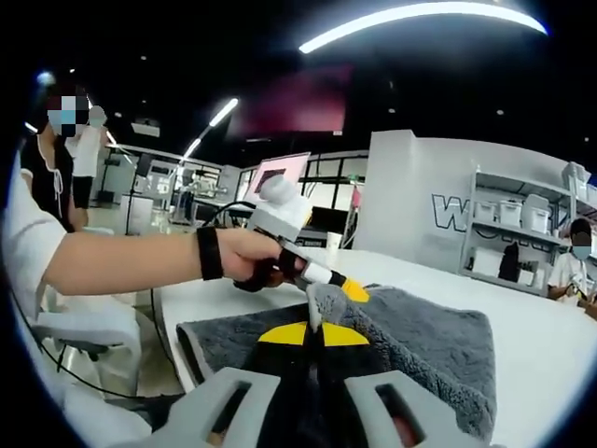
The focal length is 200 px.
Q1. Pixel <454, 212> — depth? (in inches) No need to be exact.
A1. 85 in

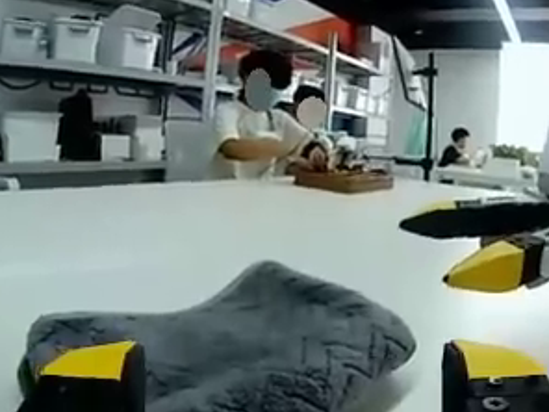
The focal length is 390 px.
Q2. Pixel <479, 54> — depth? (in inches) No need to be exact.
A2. 199 in

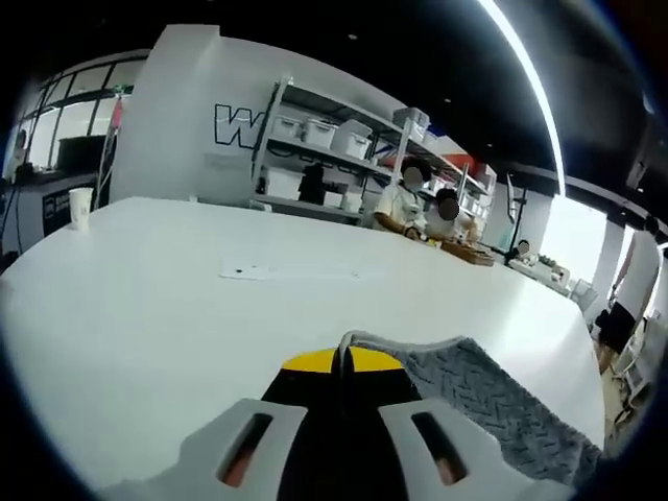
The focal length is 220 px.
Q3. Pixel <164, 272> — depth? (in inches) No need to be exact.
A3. 9 in

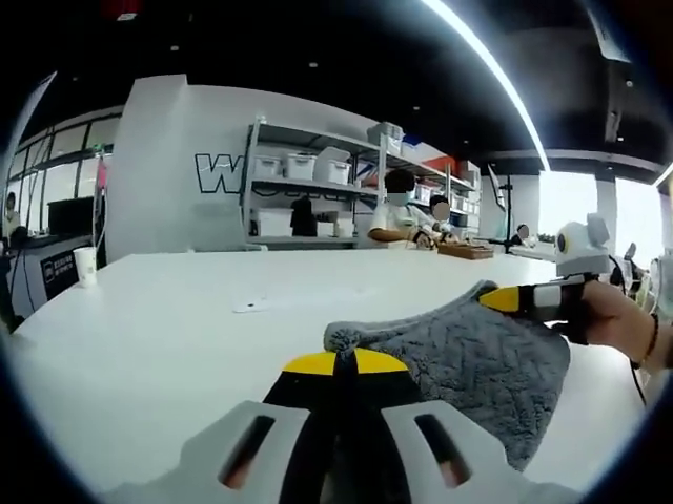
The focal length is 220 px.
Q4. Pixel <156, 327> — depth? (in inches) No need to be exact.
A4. 9 in

